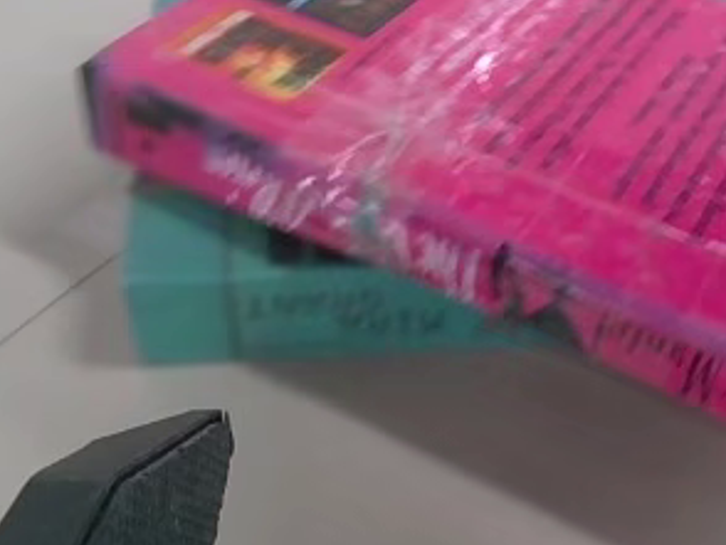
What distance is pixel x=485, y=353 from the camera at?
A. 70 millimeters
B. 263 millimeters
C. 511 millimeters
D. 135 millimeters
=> B
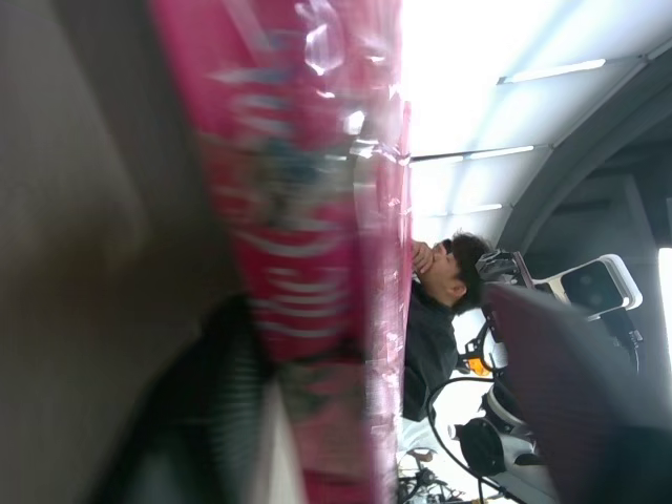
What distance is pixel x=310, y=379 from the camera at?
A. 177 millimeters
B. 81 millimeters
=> B
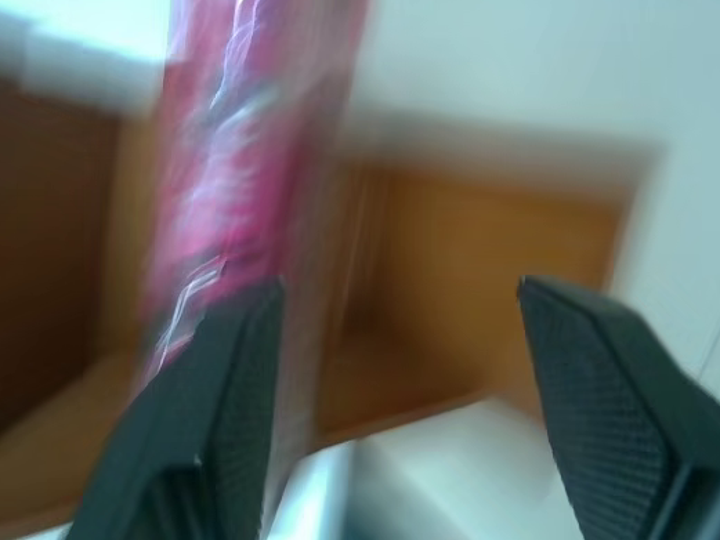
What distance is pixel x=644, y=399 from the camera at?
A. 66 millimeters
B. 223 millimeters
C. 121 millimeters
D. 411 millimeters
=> A
